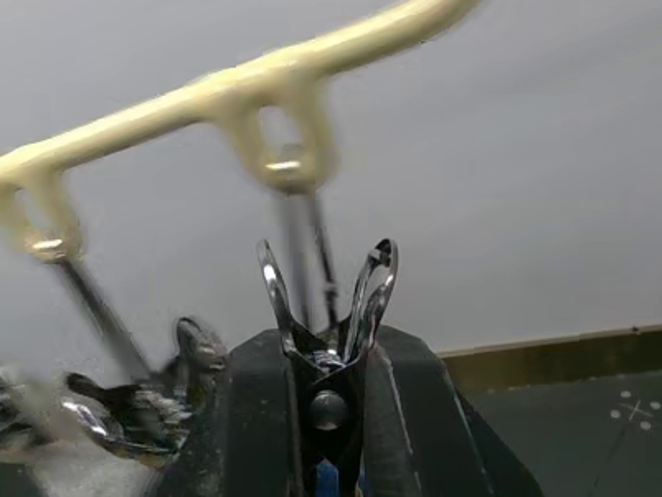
A straight line from the surface at <492, 458> to the surface at <644, 405> would be 107 centimetres long.
The depth of the surface at <621, 407> is 102 centimetres.
Out of the surface at <492, 458> and the surface at <644, 405>, the one further from the camera is the surface at <644, 405>.
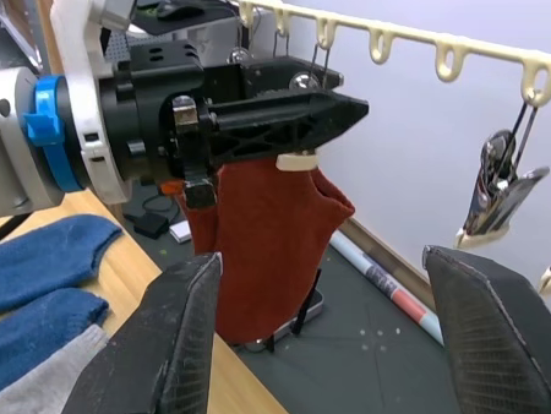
A straight line from the surface at <184, 344> to the surface at <25, 326> would be 37 centimetres long.
The depth of the surface at <534, 401> is 6 centimetres.
Out of the surface at <25, 326> and the surface at <181, 267>, the one further from the camera is the surface at <25, 326>.
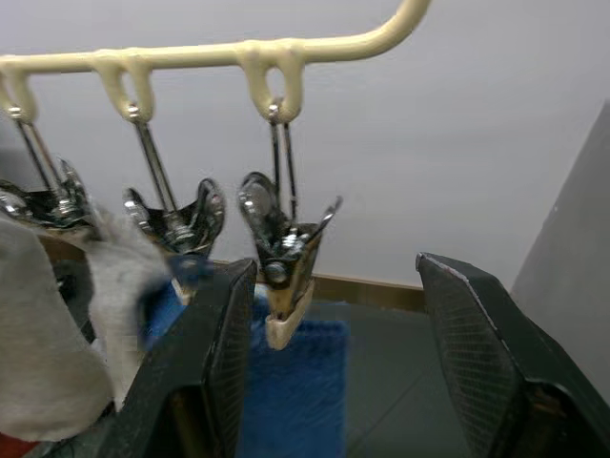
A straight line from the surface at <474, 442> to the surface at <125, 70> would be 20 centimetres long.
The depth of the surface at <474, 442> is 7 centimetres.
Out of the surface at <468, 414> and the surface at <125, 70>, the one further from the camera is the surface at <125, 70>.
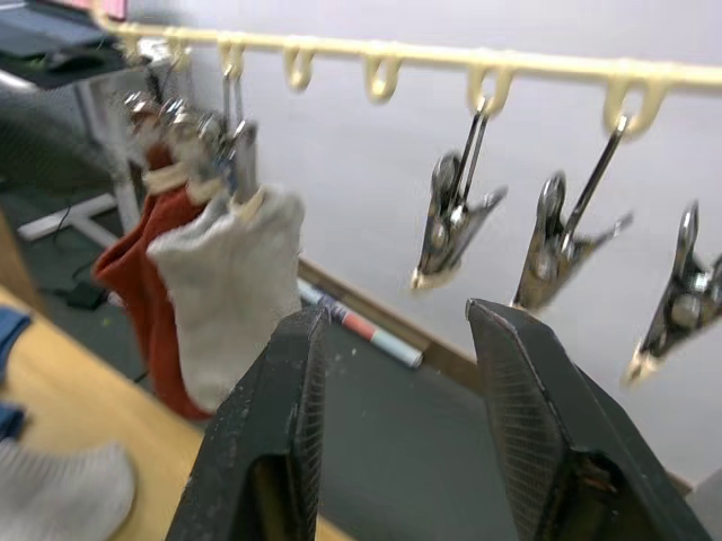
A straight line from the surface at <16, 347> to the surface at <117, 259> would be 17 centimetres long.
The depth of the surface at <56, 512> is 27 centimetres.
Out of the surface at <16, 347> and the surface at <117, 259>, the one further from the camera is the surface at <16, 347>.
